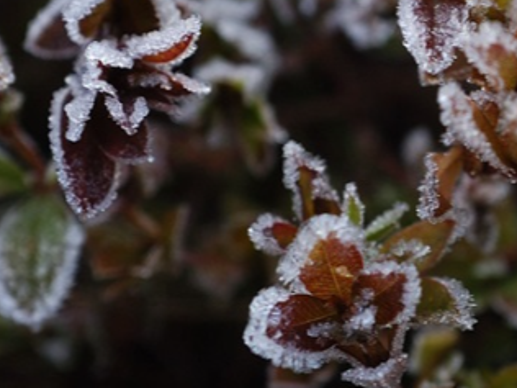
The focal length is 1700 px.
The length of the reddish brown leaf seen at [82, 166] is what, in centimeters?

1.8

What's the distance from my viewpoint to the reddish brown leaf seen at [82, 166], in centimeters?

25.2

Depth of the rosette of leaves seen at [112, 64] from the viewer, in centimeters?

24.4

